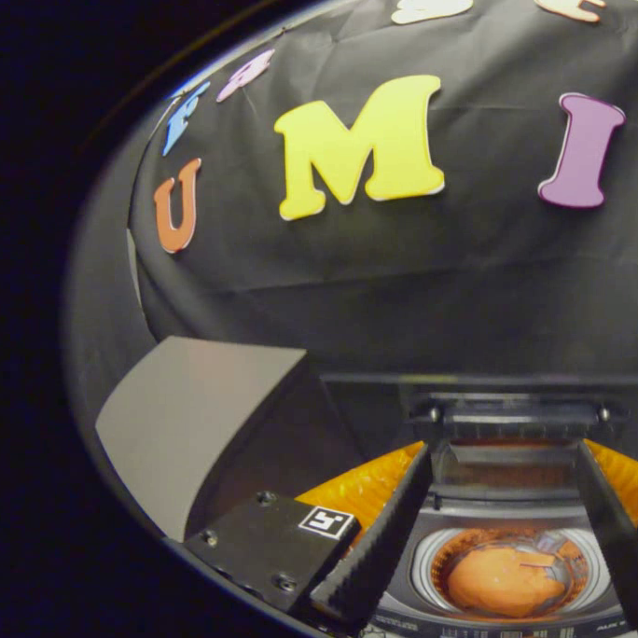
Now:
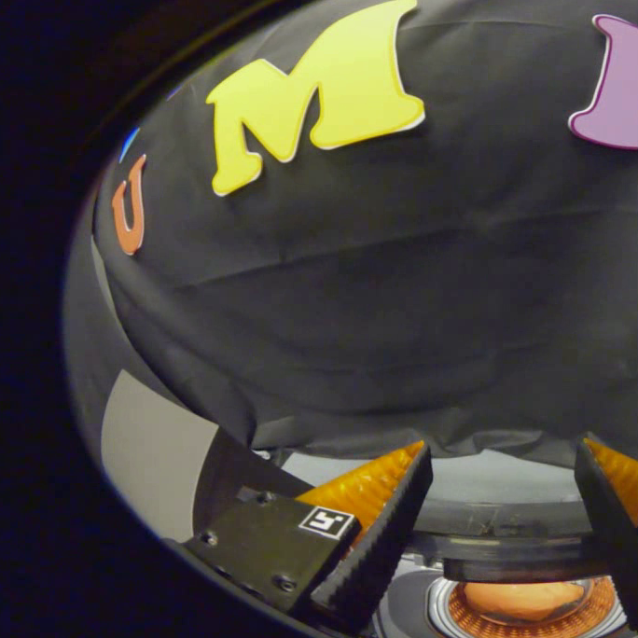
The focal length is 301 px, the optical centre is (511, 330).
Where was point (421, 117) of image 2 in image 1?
[441, 185]
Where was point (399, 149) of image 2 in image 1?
[424, 205]
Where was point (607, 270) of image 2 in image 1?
[571, 301]
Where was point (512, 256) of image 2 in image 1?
[500, 289]
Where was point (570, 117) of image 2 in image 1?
[539, 186]
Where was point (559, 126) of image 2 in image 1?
[532, 192]
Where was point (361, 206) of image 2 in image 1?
[394, 245]
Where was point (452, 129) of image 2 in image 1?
[462, 193]
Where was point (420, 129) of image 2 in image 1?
[440, 193]
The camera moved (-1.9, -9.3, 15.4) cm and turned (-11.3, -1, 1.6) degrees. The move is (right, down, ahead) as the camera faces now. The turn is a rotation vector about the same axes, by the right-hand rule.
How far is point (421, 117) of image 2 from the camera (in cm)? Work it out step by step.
In image 1: (441, 185)
Lens distortion: too large to triangulate
Depth ≈ 26.2 cm
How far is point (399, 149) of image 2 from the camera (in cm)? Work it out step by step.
In image 1: (424, 205)
Lens distortion: too large to triangulate
Depth ≈ 29.6 cm
